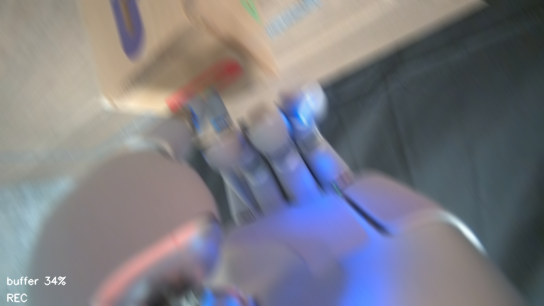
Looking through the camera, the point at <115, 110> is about 28.2 centimeters away.
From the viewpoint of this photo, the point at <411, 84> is 40.5 centimeters away.
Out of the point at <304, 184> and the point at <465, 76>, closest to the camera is the point at <304, 184>.
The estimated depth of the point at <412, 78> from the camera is 40.3 centimeters.
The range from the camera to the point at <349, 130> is 46.3 centimeters.
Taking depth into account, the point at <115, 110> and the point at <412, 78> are 55.7 centimeters apart.
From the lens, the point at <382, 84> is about 42.5 centimeters away.
